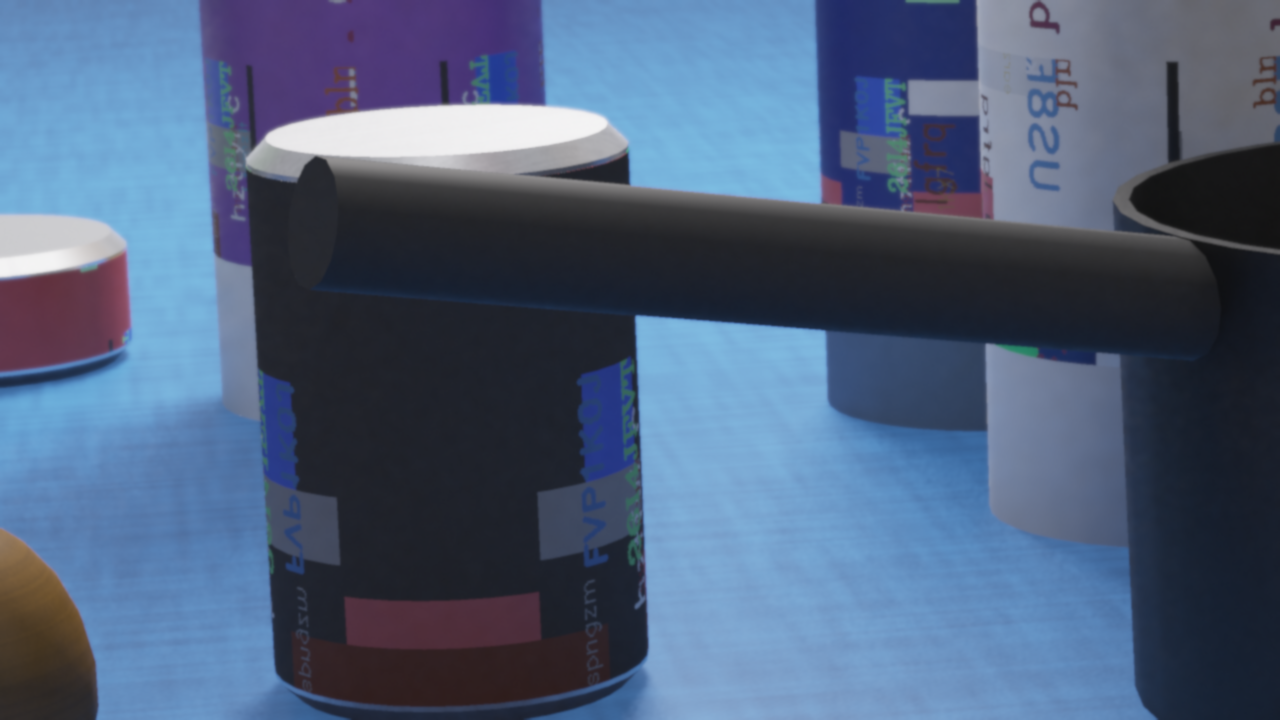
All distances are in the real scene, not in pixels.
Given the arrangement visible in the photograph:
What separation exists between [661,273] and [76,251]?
1.575 feet

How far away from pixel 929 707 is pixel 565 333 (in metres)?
0.100

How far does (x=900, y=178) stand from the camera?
1078mm

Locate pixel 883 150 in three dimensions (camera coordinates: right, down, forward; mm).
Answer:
(59, -51, 1080)

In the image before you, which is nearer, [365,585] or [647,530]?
[365,585]

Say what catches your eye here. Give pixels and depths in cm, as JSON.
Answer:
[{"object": "can", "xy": [446, 454], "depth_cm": 82.8}]

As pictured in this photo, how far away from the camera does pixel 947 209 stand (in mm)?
1074

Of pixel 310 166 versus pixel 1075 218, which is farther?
pixel 1075 218

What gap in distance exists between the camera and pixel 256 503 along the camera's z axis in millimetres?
1036

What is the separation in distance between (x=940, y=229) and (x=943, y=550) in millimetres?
213

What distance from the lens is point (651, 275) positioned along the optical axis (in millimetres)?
736

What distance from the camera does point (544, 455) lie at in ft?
2.736

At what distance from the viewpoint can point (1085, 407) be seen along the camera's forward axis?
0.960m

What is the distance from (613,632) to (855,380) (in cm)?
26.1

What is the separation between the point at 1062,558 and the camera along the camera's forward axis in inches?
37.56

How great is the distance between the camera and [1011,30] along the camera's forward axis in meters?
0.959

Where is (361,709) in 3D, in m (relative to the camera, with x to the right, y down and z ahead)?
(-0.053, 0.067, 0.843)

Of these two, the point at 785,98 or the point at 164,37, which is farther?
the point at 164,37
